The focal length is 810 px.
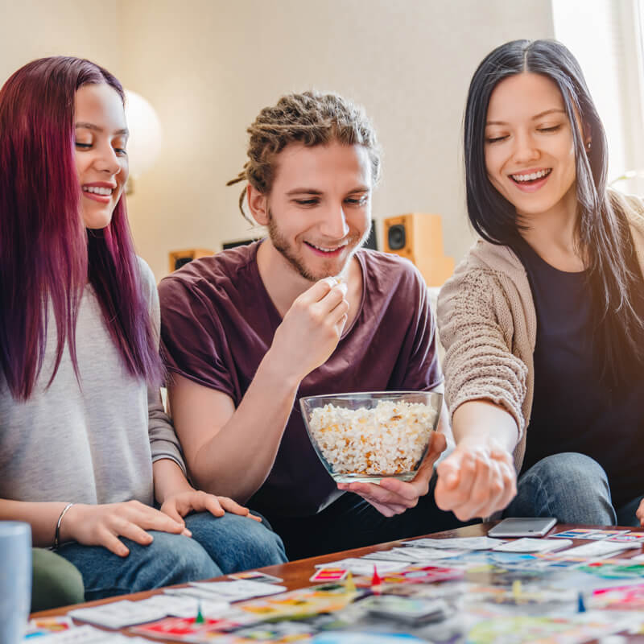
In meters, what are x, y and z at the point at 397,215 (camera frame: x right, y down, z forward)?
(0.29, -0.42, 3.15)

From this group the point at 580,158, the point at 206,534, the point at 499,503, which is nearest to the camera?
the point at 499,503

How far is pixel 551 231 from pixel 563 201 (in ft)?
0.20

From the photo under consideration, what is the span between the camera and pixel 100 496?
1.21m

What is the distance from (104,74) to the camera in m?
1.33

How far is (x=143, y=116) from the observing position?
152 inches

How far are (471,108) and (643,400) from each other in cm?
60

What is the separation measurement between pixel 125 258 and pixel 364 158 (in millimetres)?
476

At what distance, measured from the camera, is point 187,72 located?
13.2 ft

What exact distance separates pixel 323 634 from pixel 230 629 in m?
0.08

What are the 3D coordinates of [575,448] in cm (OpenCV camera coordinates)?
(44, 22, 142)

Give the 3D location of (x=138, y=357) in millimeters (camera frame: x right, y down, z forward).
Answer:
(-292, 56, 1288)

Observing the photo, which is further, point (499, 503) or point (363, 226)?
point (363, 226)

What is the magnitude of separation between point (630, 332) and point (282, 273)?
64cm

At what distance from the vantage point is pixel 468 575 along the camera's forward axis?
0.81m

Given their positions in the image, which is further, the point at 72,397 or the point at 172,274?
the point at 172,274

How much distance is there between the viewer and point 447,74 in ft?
9.83

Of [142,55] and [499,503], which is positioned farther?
[142,55]

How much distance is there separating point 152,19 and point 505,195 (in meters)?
3.28

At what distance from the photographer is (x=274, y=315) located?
1517mm

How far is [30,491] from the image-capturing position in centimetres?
114

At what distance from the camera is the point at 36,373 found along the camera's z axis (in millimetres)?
1163

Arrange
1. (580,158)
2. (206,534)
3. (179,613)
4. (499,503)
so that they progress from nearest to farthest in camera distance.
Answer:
(179,613), (499,503), (206,534), (580,158)
